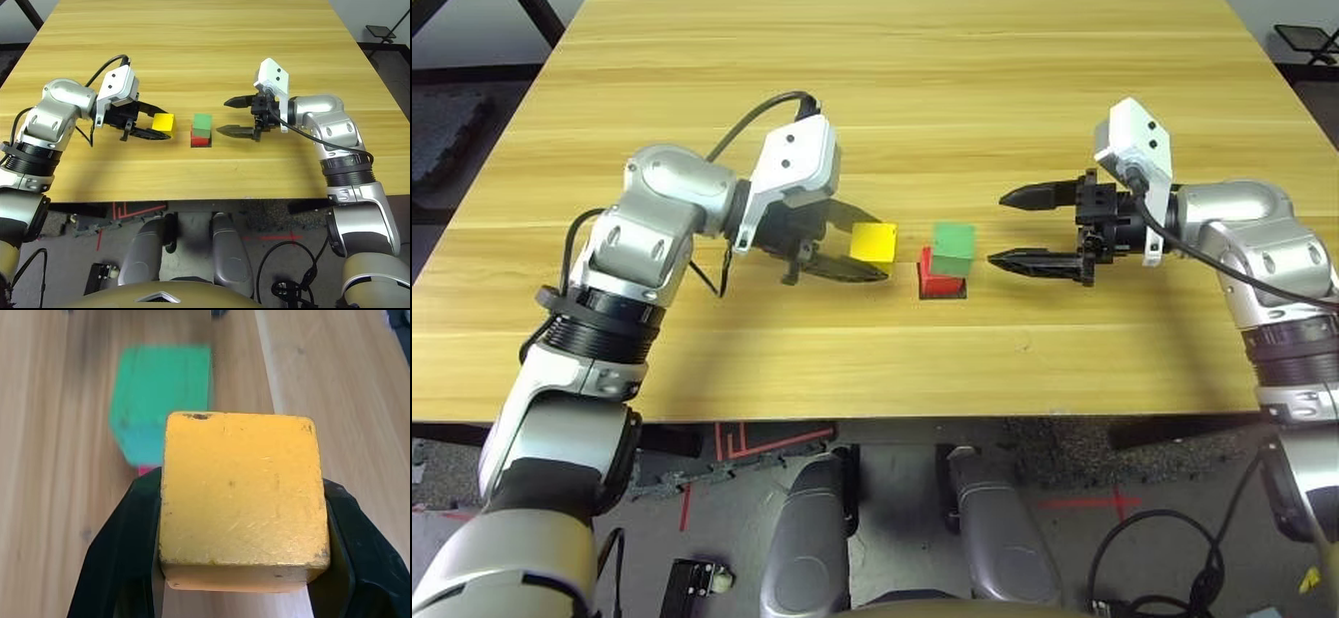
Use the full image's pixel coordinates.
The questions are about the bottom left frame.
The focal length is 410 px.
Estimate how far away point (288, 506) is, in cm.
9.1
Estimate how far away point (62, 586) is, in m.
0.206
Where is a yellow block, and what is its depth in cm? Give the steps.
Location: (243, 499)
Endpoints: (160, 499), (325, 505)
Size in the image = sqrt((325 - 160)^2 + (505 - 499)^2) = 165 px
Real size: about 3.7 cm
Distance from the camera = focal length * real size / size in the image = 410 * 3.7 / 165 = 9.2 cm
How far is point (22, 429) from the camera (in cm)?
25.4
